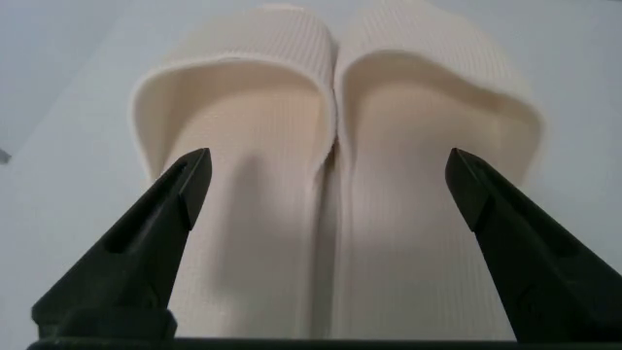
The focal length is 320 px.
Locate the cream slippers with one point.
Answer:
(334, 126)

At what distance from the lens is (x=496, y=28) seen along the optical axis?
26.9cm

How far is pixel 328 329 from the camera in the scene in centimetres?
15.3
